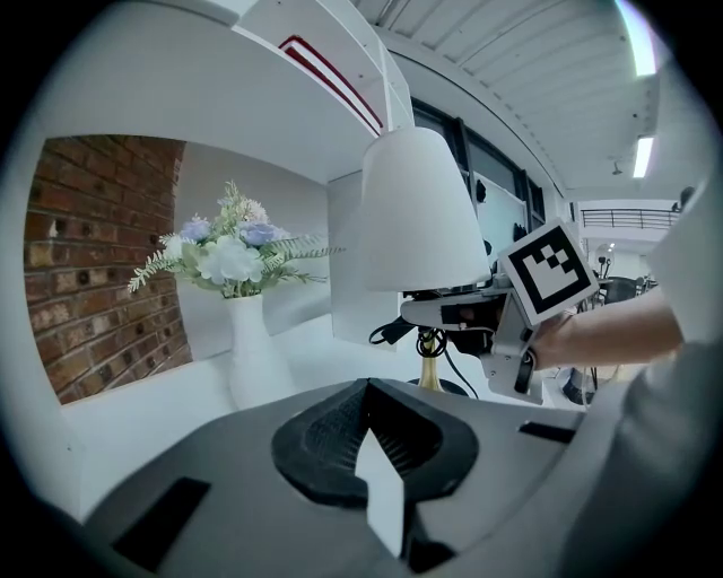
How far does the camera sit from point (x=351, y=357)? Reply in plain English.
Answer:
The distance between the lens and point (x=351, y=357) is 423 millimeters.
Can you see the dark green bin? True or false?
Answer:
False.
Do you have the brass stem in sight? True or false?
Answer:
True.
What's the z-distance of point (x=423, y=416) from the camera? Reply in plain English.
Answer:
Along the camera's viewing axis, point (x=423, y=416) is 60 millimeters out.
